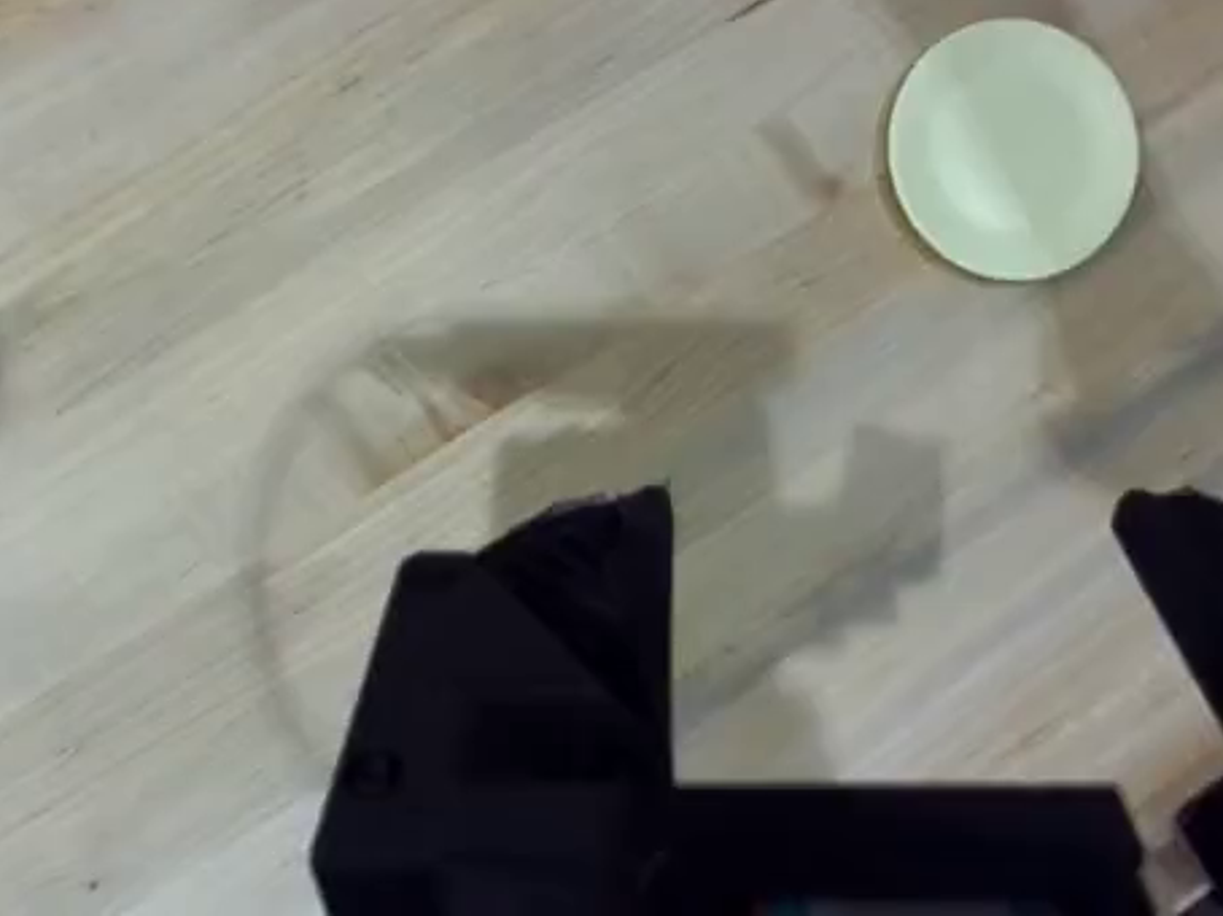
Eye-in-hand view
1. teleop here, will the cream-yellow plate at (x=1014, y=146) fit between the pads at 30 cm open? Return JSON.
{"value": true}
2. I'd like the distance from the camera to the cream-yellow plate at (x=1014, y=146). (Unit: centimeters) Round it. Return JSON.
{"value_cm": 43}
